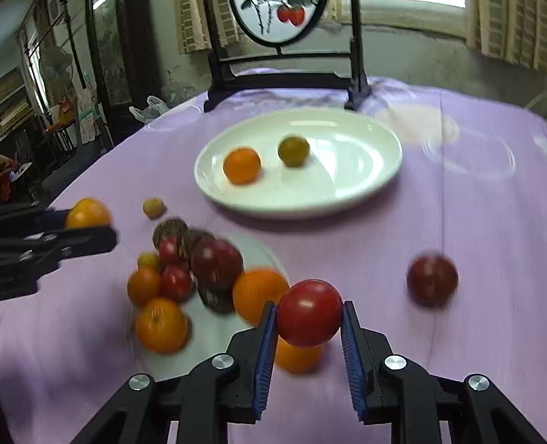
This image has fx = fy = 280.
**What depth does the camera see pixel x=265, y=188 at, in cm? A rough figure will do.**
32 centimeters

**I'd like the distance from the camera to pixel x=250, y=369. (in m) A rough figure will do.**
0.07 meters

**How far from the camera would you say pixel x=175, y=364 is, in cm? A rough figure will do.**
19 centimeters

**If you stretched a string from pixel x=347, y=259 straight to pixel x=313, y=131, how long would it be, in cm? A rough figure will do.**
24 centimeters

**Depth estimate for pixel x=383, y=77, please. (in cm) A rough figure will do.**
98 centimeters

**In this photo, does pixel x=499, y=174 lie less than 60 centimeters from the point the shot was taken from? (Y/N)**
Y

